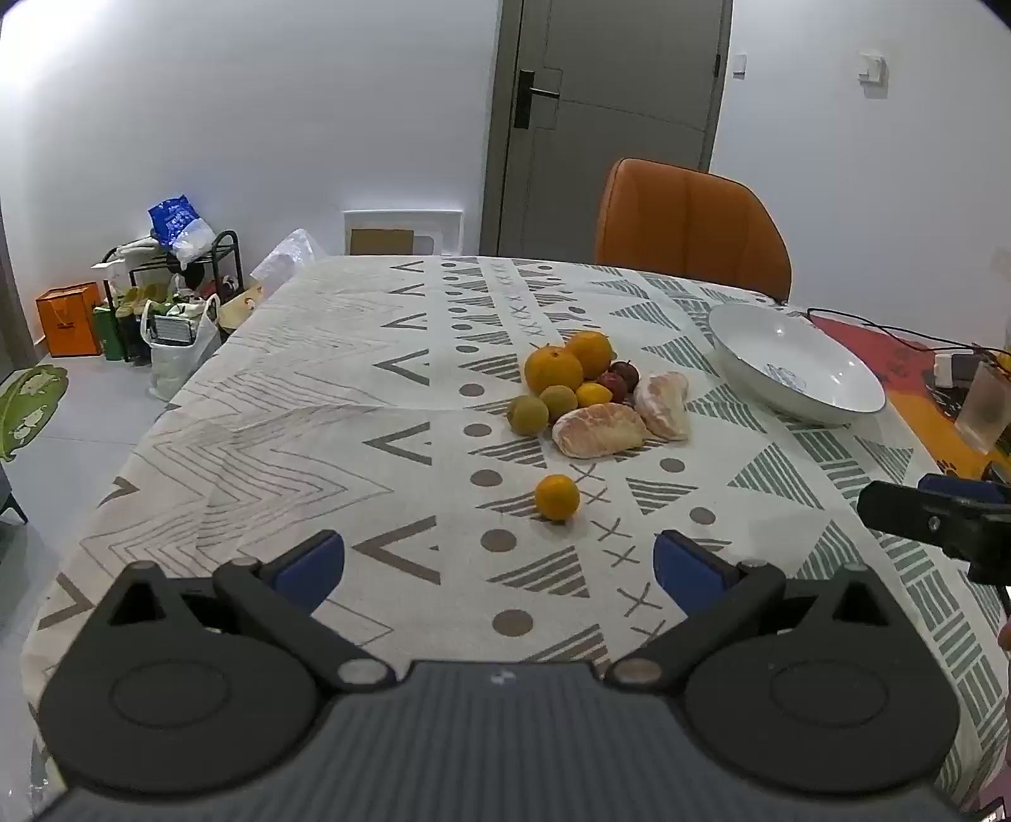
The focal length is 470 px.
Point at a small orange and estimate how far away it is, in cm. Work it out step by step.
Location: (556, 495)
Endpoints: (540, 481), (573, 513)
Apparent size = √((573 − 540)² + (513 − 481)²) = 46 px
Actual size ≈ 2.5 cm
Depth = focal length × actual size ÷ apparent size = 470 × 2.5 ÷ 46 = 25.5 cm
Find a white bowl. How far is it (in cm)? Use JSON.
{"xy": [791, 363], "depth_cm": 44.2}
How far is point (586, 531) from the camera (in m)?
0.25
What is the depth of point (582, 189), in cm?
163.3
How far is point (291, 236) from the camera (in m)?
1.49
